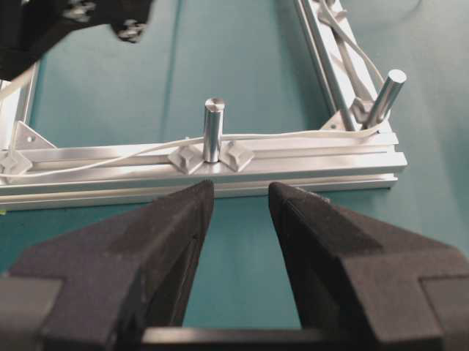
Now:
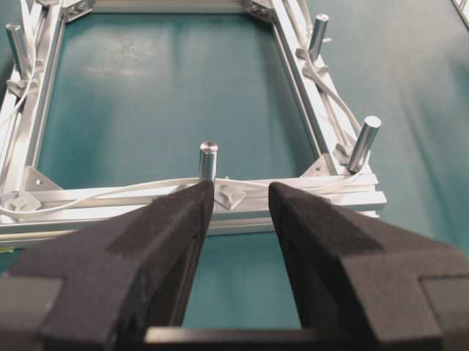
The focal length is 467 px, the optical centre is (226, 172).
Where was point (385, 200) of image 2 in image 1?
[405, 162]
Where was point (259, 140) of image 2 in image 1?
[270, 92]
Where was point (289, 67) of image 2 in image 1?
[302, 10]
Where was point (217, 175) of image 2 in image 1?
[223, 132]
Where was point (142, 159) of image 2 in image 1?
[142, 114]
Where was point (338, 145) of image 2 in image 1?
[356, 100]
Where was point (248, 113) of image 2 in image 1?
[258, 62]
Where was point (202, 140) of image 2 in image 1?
[207, 95]
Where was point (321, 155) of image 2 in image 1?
[336, 110]
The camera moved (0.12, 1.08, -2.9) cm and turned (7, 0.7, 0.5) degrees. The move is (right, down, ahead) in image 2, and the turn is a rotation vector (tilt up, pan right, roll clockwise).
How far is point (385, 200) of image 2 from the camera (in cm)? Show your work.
In image 1: (405, 162)
Lens distortion: small
Corrected for the turn = (405, 162) rotated by (-7, -0.7, -0.5) degrees = (399, 218)
Shift in y = 218 − 200 = 18 px
Pixels from centre = 218 − 172 = 46 px
Depth = (focal length × move down − pixels from centre × move ahead) / shift = (467 × 1.08 − 46 × (-2.9)) / 18 = (504.36 − (-133.4)) / 18 = 637.76 / 18 = 35.4 cm
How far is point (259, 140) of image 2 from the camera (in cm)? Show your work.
In image 1: (270, 92)
Lens distortion: small
Corrected for the turn = (270, 92) rotated by (-7, -0.7, -0.5) degrees = (263, 150)
Shift in y = 150 − 140 = 10 px
Pixels from centre = 150 − 172 = -22 px
Depth = (focal length × move down − pixels from centre × move ahead) / shift = (467 × 1.08 − (-22) × (-2.9)) / 10 = (504.36 − 63.8) / 10 = 440.56 / 10 = 44.1 cm
